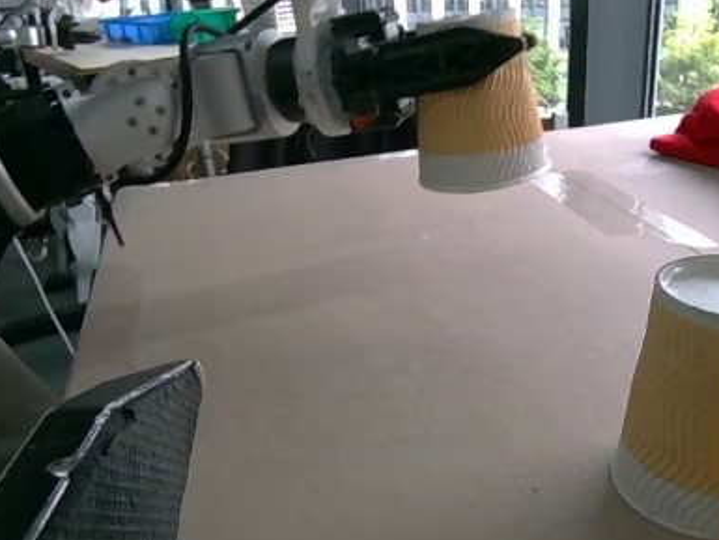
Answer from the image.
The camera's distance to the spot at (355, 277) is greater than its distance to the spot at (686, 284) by 23.0 cm.
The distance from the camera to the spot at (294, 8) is 40.0 cm.
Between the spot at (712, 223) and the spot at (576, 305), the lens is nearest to the spot at (576, 305).
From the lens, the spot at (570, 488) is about 27.2 cm away.
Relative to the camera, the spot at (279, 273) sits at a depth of 49.6 cm.
